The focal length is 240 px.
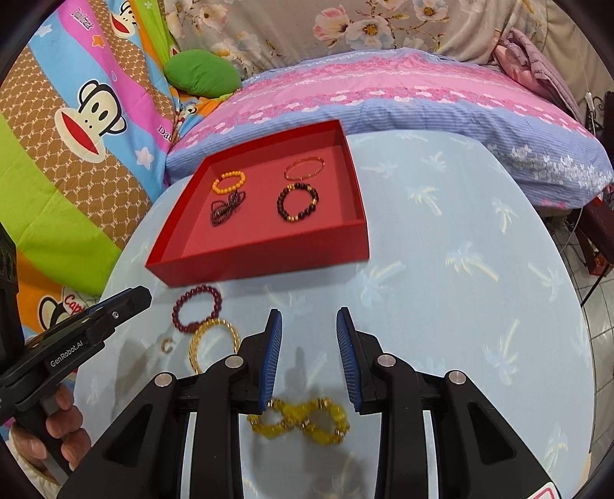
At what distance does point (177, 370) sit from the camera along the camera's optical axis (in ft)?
0.64

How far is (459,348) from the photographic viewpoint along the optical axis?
14.4 cm

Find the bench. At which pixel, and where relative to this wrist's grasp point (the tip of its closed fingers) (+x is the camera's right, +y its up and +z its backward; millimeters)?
[460,245], offset (144, 49, -64)

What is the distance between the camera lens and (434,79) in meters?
0.45

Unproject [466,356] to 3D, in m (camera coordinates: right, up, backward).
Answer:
(0.119, -0.073, -0.139)

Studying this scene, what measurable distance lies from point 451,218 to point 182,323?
308 millimetres

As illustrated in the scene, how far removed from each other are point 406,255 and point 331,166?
183mm

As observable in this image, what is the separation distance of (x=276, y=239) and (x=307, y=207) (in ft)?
0.35

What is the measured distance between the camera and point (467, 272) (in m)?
0.18

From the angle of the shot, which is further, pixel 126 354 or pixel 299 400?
pixel 126 354

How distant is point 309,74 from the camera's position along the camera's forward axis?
2.233 feet

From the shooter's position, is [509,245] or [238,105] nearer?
[509,245]

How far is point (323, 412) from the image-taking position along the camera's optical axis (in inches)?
5.73

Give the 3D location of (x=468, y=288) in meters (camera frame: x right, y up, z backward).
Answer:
(0.137, -0.025, -0.168)

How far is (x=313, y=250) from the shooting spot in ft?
0.66

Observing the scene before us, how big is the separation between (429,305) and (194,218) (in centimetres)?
32.6

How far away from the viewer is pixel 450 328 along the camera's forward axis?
0.16 meters

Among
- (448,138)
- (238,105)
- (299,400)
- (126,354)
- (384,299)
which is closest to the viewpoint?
(299,400)

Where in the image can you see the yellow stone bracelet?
(302, 420)
